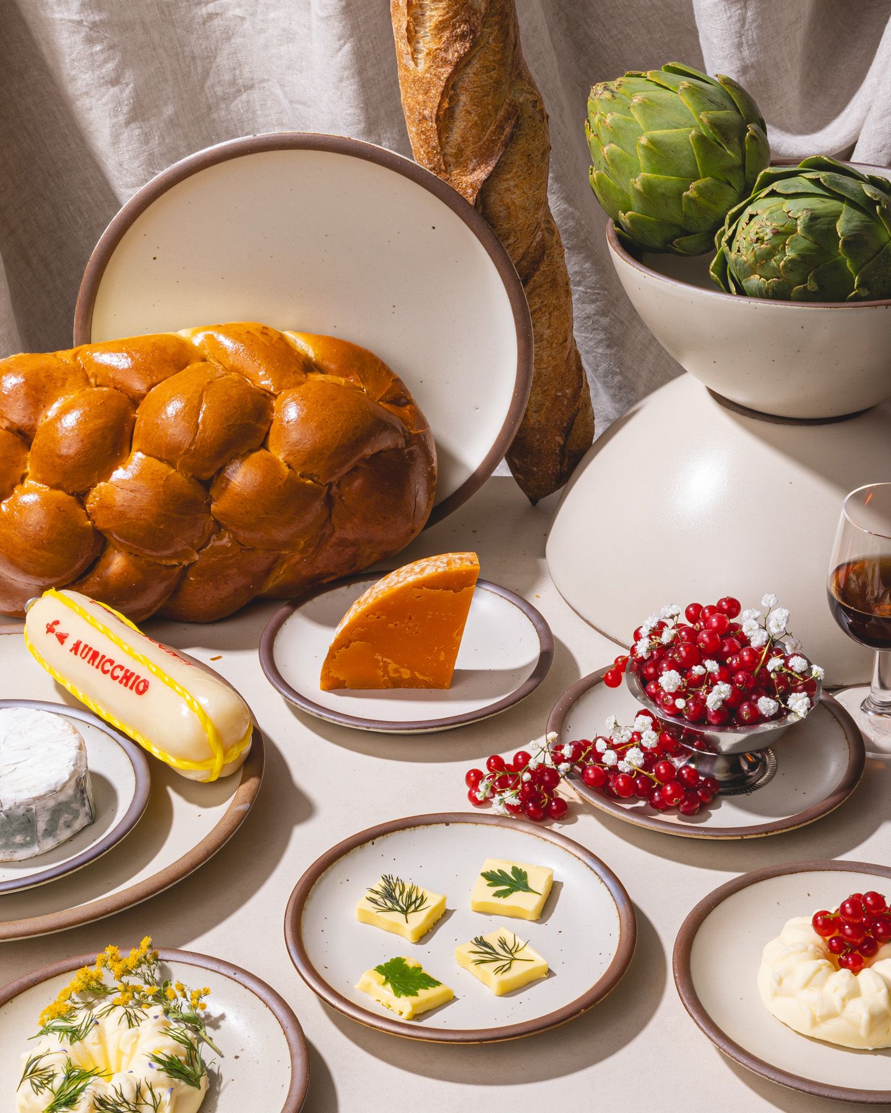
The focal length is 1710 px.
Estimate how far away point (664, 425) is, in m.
1.052
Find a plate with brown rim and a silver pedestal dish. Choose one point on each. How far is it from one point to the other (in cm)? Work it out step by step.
Plate with brown rim: at (452, 869), depth ≈ 87.0 cm
Silver pedestal dish: at (723, 744), depth ≈ 89.9 cm
Gap in the image plane ≈ 15.5 cm
Depth gap = 89.9 − 87.0 = 2.9 cm
Total distance = √(gap in the image plane² + depth gap²) = √(15.5² + 2.9²) = 15.8 cm
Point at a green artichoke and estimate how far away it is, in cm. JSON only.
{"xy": [674, 154], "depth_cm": 95.3}
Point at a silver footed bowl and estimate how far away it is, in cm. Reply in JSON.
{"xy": [718, 734], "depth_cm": 89.1}
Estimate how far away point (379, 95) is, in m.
1.314
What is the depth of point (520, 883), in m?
0.850
